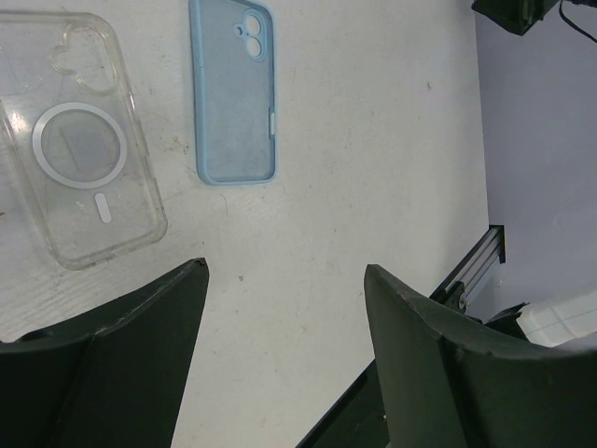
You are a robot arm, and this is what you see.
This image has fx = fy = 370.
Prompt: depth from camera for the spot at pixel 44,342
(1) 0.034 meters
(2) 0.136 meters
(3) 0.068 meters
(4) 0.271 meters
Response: (3) 0.068 meters

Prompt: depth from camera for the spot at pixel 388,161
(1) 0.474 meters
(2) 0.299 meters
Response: (1) 0.474 meters

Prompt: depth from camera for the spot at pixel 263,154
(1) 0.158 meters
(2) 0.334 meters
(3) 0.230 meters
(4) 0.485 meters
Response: (2) 0.334 meters

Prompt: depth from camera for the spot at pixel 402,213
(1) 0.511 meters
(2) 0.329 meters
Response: (1) 0.511 meters

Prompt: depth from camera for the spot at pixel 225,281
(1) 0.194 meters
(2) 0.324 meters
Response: (2) 0.324 meters

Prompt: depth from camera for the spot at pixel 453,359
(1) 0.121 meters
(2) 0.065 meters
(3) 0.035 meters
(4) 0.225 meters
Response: (2) 0.065 meters

